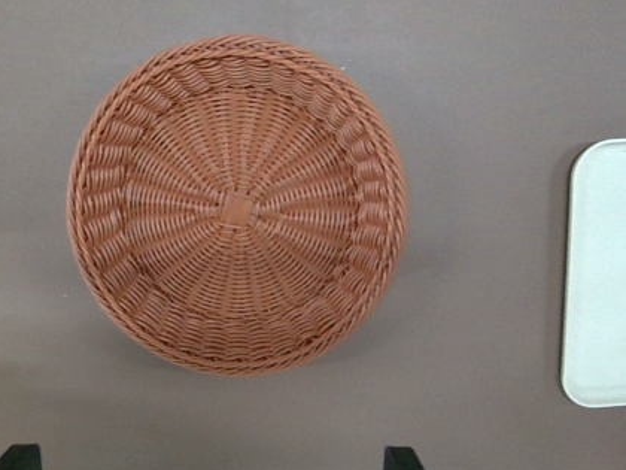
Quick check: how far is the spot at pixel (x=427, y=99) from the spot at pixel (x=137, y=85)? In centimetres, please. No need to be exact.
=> 26 cm.
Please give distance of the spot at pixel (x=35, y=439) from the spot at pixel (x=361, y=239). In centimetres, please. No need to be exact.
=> 40 cm.
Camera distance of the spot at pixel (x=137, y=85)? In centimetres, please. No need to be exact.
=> 47 cm.
